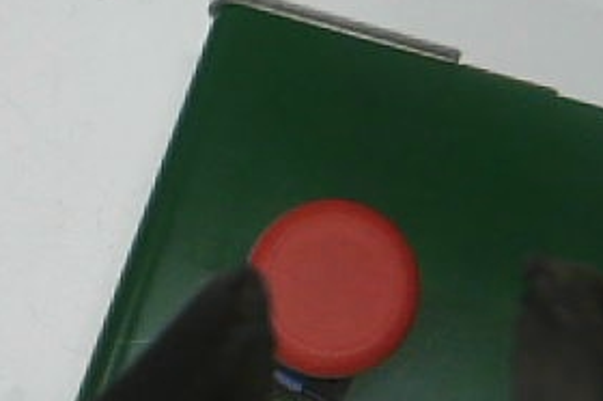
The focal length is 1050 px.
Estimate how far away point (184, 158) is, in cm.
30.9
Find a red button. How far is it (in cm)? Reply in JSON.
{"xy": [339, 270], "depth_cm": 24.8}
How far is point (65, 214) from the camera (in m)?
0.365
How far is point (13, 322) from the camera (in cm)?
35.1
